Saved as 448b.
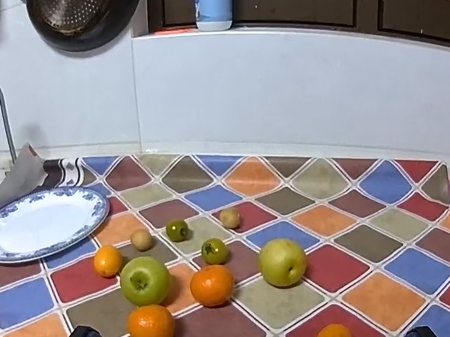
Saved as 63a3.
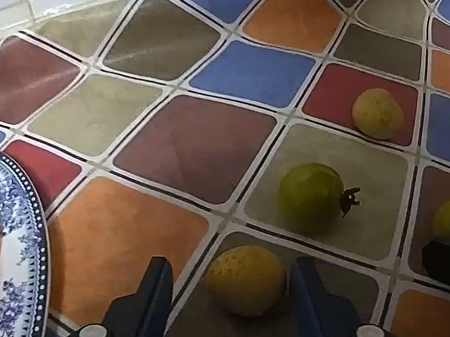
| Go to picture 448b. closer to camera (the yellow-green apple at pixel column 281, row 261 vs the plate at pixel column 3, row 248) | The yellow-green apple |
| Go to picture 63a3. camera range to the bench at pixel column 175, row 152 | 18.4 cm |
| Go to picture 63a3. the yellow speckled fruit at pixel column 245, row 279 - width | 2.7 cm |
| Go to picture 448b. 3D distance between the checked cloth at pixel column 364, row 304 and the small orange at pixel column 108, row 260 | 27.0 cm |
